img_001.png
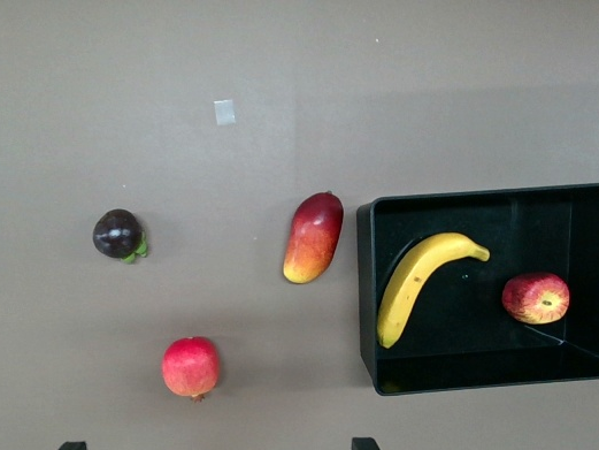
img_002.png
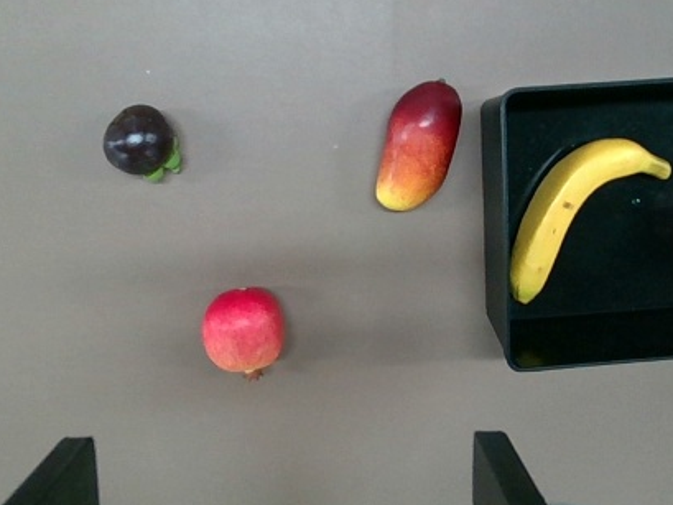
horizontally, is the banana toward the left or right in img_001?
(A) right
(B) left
A
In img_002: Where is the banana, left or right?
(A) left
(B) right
B
